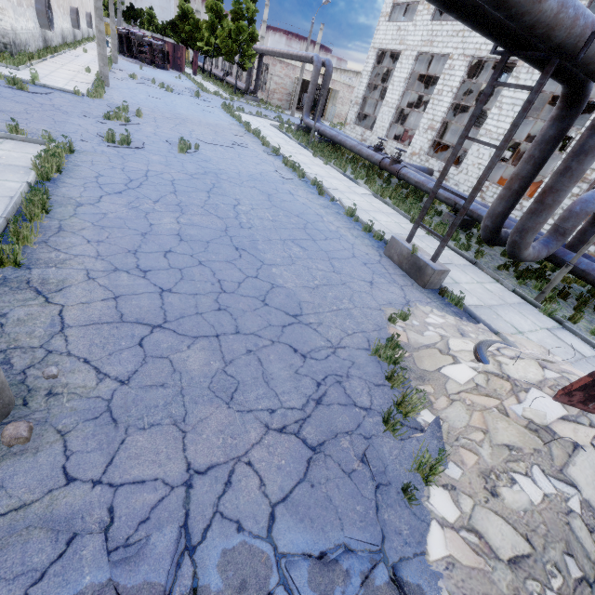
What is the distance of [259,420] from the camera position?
11.5 ft

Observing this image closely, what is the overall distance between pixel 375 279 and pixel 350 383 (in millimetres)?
3533

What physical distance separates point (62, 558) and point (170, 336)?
7.92ft

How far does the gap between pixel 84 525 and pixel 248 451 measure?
4.76 ft

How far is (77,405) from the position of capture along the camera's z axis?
10.2ft

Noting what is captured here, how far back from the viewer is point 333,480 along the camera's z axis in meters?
3.16

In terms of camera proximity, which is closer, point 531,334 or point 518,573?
point 518,573

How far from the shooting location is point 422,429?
405 centimetres

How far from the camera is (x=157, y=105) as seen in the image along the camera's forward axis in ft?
58.7

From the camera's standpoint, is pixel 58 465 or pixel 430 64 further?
pixel 430 64

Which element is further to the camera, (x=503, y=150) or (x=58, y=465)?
(x=503, y=150)

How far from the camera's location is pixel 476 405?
4027 millimetres

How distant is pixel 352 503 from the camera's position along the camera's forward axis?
3.03 metres

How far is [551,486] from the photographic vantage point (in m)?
3.24

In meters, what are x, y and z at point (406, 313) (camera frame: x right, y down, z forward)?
(2.16, 0.32, 5.88)

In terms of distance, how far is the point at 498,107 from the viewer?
15211 mm

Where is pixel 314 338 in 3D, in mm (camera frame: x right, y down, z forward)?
(285, 686, 4930)

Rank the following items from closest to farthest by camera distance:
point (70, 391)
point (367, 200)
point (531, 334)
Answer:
1. point (70, 391)
2. point (531, 334)
3. point (367, 200)

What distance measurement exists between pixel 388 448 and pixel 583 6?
7160 mm

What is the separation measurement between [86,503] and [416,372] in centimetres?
443

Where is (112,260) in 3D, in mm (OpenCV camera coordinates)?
(-3194, -636, 5148)

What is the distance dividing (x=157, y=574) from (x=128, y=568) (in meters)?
0.22

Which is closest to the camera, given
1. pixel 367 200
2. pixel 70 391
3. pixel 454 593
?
pixel 454 593
